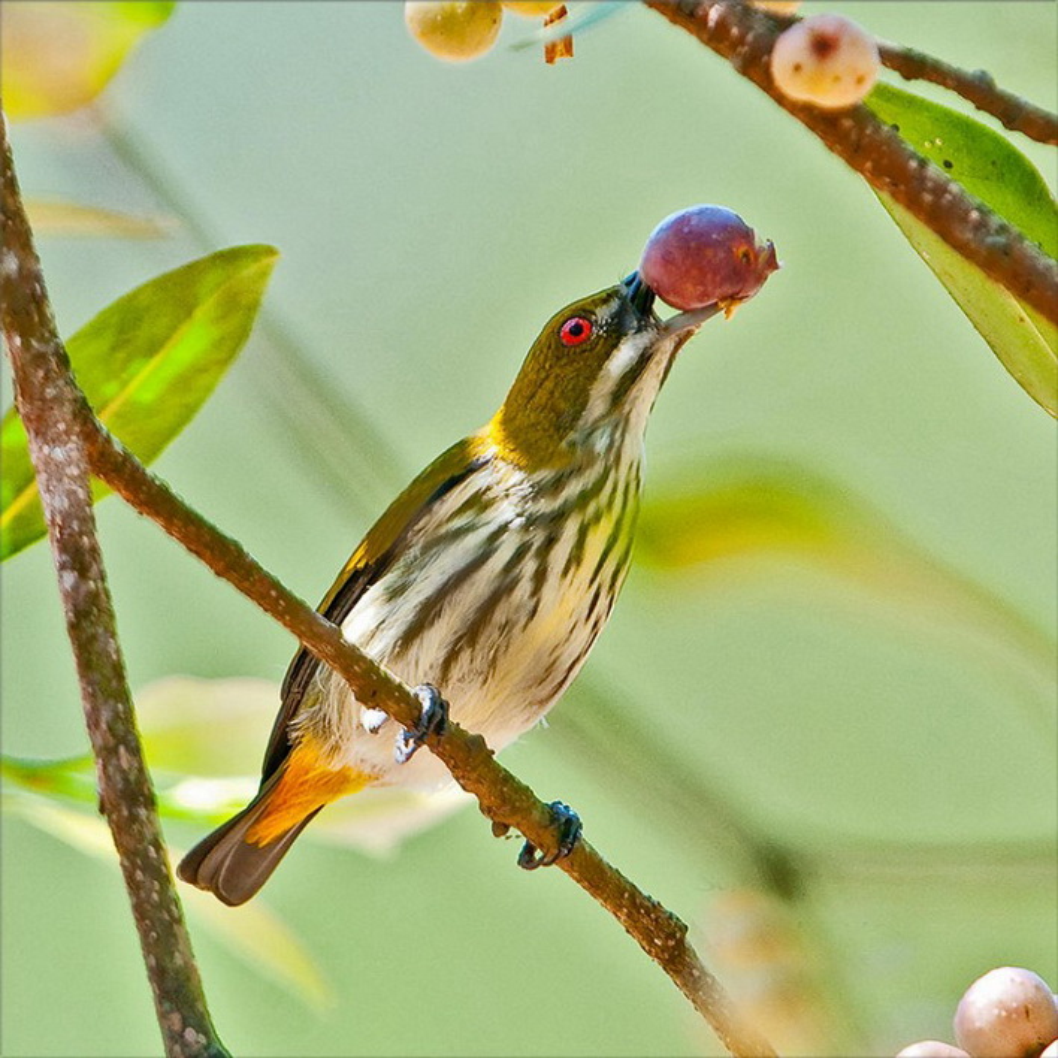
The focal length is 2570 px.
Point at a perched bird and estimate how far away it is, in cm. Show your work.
Position in the image: (471, 579)
Edge pixels: (233, 901), (695, 310)
Apparent size = sqrt((695 - 233)**2 + (901 - 310)**2) = 750 px
True size ~ 9.4 cm
Depth = focal length * true size / apparent size = 2570 * 9.4 / 750 = 32.2 cm
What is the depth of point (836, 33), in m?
0.195
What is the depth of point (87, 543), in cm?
21.8
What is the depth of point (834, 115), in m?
0.193
